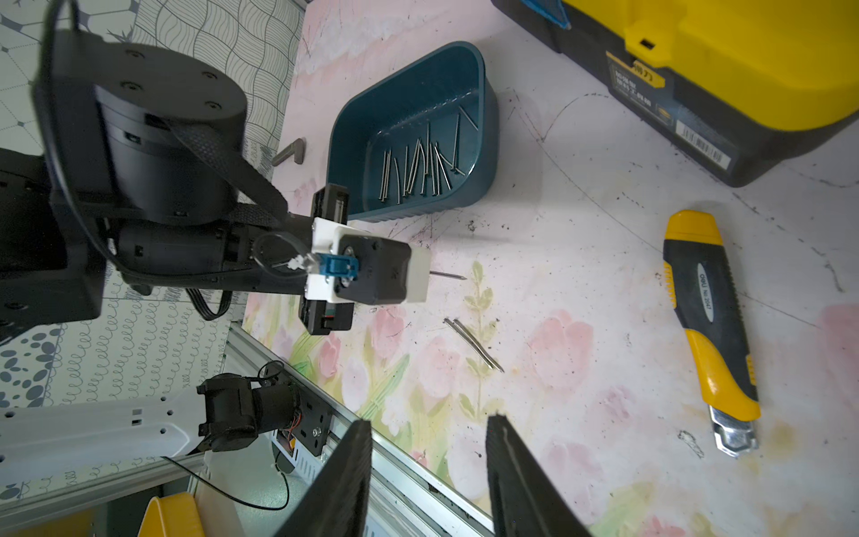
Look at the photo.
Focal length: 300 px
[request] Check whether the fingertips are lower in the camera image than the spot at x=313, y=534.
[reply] no
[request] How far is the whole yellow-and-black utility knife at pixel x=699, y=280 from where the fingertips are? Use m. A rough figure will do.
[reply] 0.23
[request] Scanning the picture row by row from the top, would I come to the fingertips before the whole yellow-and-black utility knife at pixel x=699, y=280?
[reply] no
